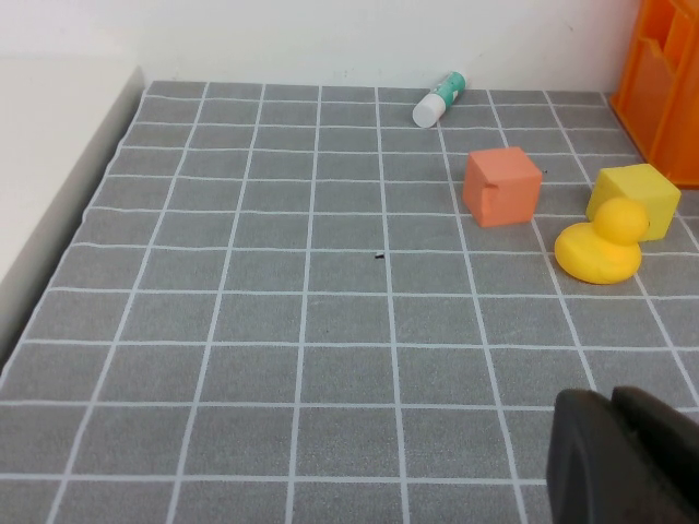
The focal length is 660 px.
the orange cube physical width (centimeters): 5.0
